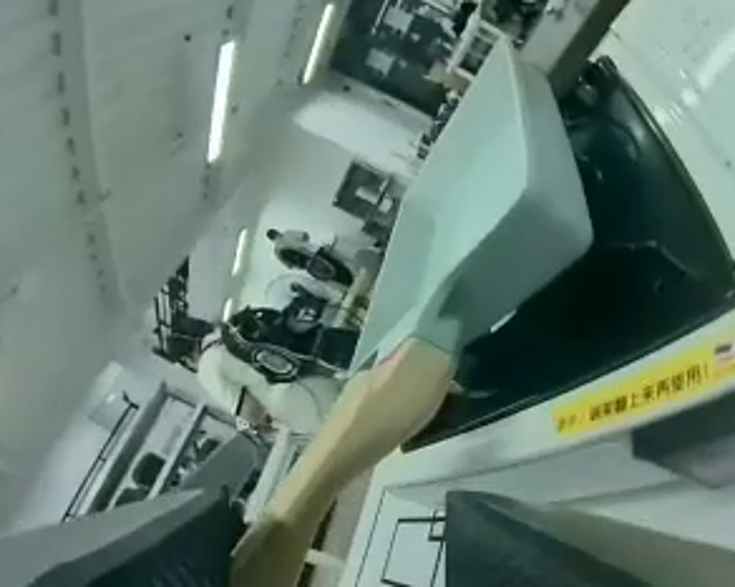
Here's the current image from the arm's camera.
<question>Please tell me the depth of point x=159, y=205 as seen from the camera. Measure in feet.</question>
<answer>roughly 12.8 ft</answer>
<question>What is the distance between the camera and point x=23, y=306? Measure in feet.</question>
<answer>roughly 7.5 ft</answer>
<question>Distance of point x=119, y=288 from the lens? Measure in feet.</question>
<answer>roughly 11.1 ft</answer>
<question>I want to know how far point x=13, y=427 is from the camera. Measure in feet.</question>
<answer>roughly 8.3 ft</answer>
